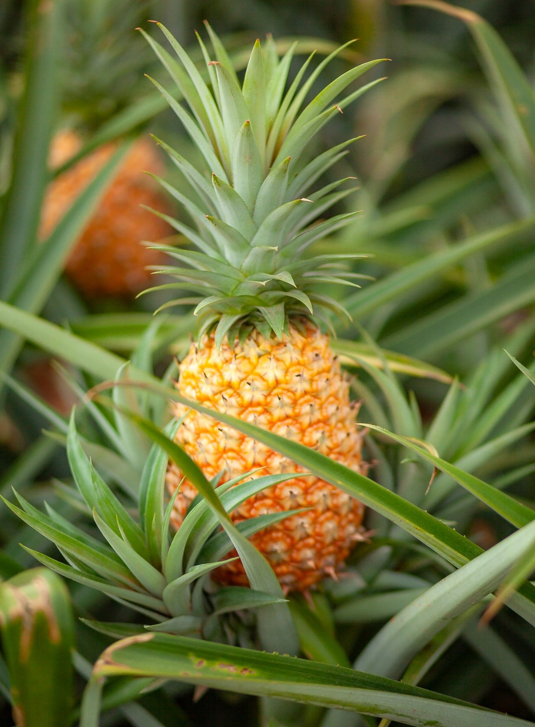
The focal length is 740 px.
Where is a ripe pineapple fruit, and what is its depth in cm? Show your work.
Position in the image: (263, 301)
Opposite edges: (255, 43), (290, 589)
Apparent span = √((290 − 255)² + (589 − 43)²) = 547 px
Actual span ≈ 30.9 cm
Depth = focal length × actual span ÷ apparent span = 740 × 30.9 ÷ 547 = 41.8 cm
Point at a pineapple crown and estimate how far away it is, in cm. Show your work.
Position in the image: (256, 189)
Opposite edges: (256, 41), (262, 333)
Apparent span = √((262 − 256)² + (333 − 41)²) = 292 px
Actual span ≈ 16.3 cm
Depth = focal length × actual span ÷ apparent span = 740 × 16.3 ÷ 292 = 41.3 cm
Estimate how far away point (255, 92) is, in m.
0.397
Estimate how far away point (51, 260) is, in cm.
56.1
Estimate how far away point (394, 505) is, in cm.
35.9
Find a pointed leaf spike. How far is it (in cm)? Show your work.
Position in the image: (257, 97)
Opposite edges: (257, 38), (262, 166)
Apparent span = √((262 − 257)² + (166 − 38)²) = 128 px
Actual span ≈ 6.8 cm
Depth = focal length × actual span ÷ apparent span = 740 × 6.8 ÷ 128 = 39.3 cm
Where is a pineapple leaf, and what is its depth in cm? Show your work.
Position in the image: (98, 583)
Opposite edges: (22, 547), (166, 609)
Apparent span = √((166 − 22)² + (609 − 547)²) = 157 px
Actual span ≈ 8.1 cm
Depth = focal length × actual span ÷ apparent span = 740 × 8.1 ÷ 157 = 38.2 cm
